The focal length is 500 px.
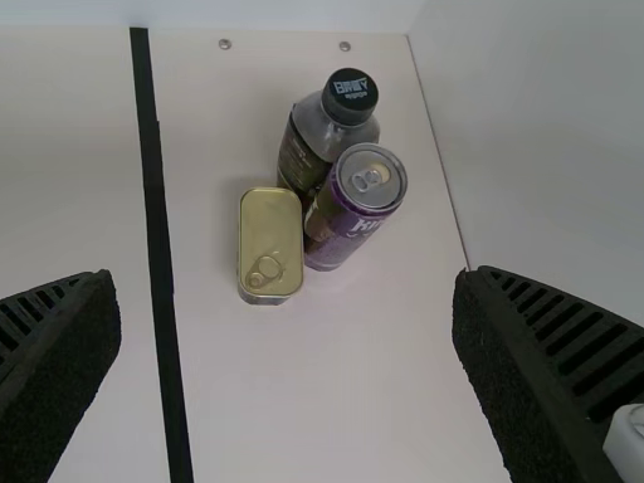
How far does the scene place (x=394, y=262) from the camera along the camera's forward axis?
508mm

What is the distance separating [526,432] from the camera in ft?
0.241

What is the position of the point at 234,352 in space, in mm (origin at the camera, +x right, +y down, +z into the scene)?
(-78, 99, 440)

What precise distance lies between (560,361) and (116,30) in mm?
565

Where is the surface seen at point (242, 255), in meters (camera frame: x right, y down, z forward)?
(-0.068, 0.012, 0.423)

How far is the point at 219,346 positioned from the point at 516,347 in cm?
38.7

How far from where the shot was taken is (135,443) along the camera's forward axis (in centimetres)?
39.7

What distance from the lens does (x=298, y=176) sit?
434 mm

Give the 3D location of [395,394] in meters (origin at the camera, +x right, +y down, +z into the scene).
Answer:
(0.069, 0.144, 0.462)

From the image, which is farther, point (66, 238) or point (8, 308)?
point (66, 238)

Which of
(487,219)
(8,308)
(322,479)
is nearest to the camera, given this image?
(8,308)

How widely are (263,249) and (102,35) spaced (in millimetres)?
296

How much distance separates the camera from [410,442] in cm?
45.0

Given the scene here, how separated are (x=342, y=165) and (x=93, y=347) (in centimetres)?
27.4

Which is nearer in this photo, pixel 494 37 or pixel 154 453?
pixel 154 453

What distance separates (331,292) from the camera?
48.0cm

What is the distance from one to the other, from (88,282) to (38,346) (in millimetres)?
22

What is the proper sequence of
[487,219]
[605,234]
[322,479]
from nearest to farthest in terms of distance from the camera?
[605,234]
[322,479]
[487,219]

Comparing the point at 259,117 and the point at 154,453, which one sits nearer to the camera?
the point at 154,453

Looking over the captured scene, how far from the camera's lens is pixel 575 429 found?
0.209 feet

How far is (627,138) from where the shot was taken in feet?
1.123

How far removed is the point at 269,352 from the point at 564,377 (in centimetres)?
39.2

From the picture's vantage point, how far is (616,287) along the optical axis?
14.22 inches
